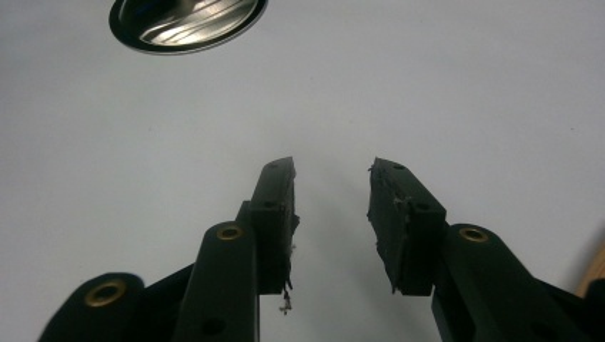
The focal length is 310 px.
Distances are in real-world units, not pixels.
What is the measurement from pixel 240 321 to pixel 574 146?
0.230 metres

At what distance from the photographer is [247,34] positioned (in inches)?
10.34

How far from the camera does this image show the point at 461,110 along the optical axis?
20.9 cm

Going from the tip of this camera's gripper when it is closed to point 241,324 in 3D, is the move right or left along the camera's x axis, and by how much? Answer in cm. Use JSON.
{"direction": "left", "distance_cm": 1.8}

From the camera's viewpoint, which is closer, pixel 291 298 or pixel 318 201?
pixel 291 298

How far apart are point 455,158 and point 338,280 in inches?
4.09

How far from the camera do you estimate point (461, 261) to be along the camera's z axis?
6.4 cm

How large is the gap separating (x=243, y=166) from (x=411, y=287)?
13.9cm

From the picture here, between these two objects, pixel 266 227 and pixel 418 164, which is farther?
pixel 418 164

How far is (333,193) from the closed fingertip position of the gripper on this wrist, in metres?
0.072

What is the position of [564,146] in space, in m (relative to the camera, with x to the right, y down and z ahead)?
(0.163, -0.015, 0.191)

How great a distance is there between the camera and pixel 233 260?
0.064 m

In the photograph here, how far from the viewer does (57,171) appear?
0.663 ft

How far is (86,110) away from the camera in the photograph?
0.229 meters

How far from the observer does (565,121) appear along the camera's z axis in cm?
20.0

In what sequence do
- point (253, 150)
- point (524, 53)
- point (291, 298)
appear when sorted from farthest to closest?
point (524, 53) > point (253, 150) > point (291, 298)

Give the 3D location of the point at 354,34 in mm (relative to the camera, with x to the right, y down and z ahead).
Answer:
(43, -112, 255)

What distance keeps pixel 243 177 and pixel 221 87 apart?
0.082 metres

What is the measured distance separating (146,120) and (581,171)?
281mm

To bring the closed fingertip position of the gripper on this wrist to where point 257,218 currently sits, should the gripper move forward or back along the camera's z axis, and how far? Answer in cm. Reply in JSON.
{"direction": "back", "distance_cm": 3.7}

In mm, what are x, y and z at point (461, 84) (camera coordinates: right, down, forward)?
(114, -62, 221)

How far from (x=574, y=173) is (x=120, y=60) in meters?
0.333

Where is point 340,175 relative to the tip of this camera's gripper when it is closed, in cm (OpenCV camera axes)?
(1.4, -0.3, 7.7)

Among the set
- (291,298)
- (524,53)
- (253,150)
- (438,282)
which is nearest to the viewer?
(438,282)

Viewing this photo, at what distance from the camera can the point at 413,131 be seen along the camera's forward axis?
203 mm

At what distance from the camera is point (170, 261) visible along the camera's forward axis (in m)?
0.168

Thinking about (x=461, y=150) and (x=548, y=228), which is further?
(x=461, y=150)
